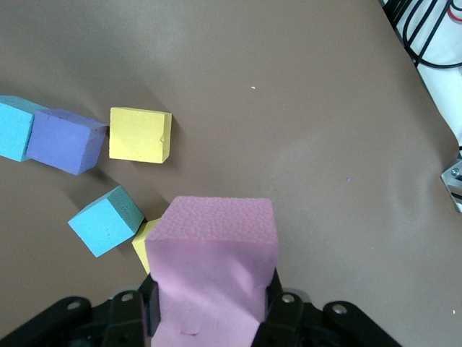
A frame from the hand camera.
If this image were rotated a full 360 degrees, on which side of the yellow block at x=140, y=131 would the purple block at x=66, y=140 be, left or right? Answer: left
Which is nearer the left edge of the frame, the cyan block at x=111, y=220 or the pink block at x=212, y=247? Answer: the cyan block
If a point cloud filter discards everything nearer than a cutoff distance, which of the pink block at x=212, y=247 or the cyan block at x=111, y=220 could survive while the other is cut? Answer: the cyan block
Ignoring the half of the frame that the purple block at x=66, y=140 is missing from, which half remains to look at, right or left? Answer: left
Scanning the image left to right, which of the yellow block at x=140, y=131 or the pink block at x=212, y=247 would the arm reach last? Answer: the pink block
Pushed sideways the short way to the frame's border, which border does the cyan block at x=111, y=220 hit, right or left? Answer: left
